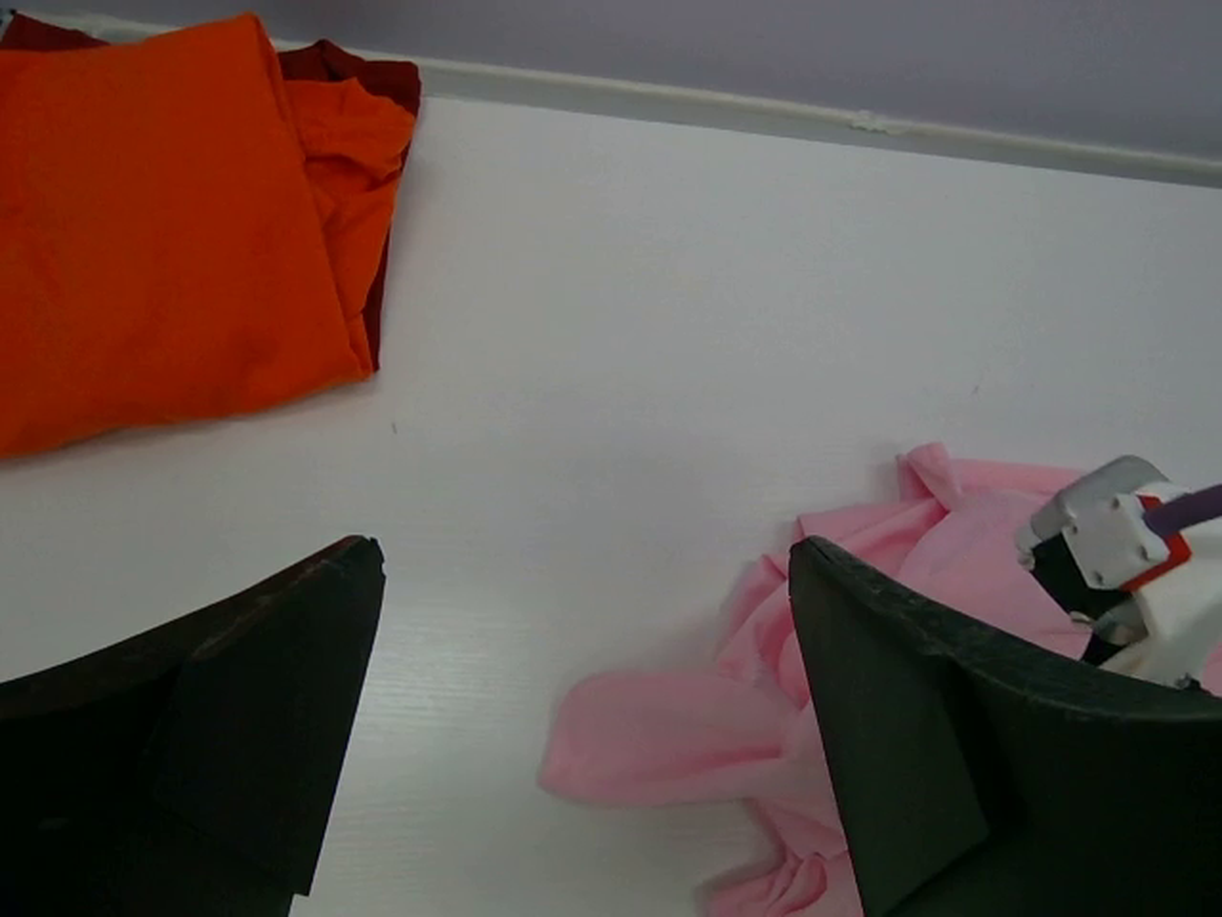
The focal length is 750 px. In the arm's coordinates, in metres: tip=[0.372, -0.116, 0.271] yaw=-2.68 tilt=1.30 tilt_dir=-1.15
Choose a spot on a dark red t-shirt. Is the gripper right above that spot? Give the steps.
Dark red t-shirt: at (373, 86)
Where the gripper would land: (531, 696)
Gap right in the image ≈ -0.111 m
Gap up in the image ≈ 0.345 m
Image right, in the arm's axes = (cos(yaw), sin(yaw)) = (cos(-2.68), sin(-2.68)) = (-0.895, -0.445)
Image up, in the arm's axes = (-sin(yaw), cos(yaw)) = (0.445, -0.895)
Move = gap right × image right + gap up × image up = -0.111 × (-0.895, -0.445) + 0.345 × (0.445, -0.895) = (0.253, -0.259) m
Goal = tip + move = (0.372, -0.116) + (0.253, -0.259) = (0.625, -0.375) m
Length of the move = √(0.253² + (-0.259)²) = 0.362 m
Lined up (within 0.02 m)? 0.362 ≥ 0.02, so no
